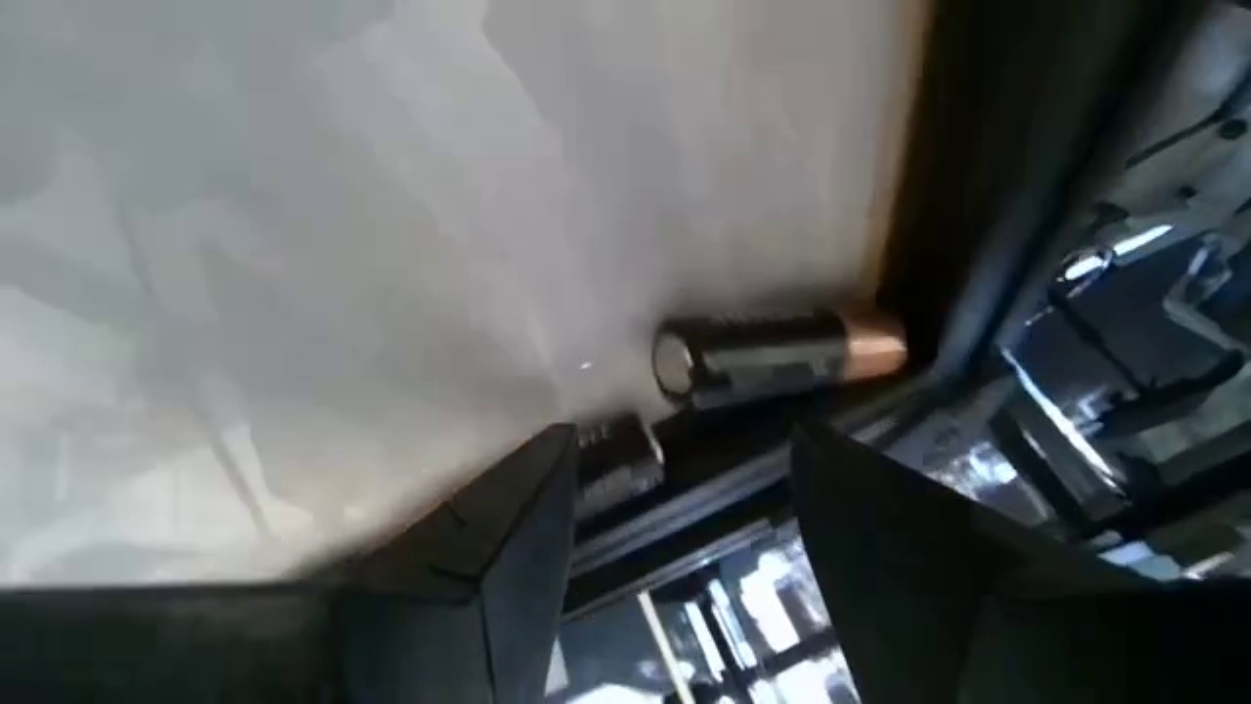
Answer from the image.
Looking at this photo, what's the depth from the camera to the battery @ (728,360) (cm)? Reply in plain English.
Relative to the camera, the battery @ (728,360) sits at a depth of 10.3 cm.
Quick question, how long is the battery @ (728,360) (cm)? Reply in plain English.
The real-world length of the battery @ (728,360) comes to approximately 4.7 cm.
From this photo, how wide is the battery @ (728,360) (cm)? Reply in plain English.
From the image, the width of the battery @ (728,360) is estimated at 1.3 cm.
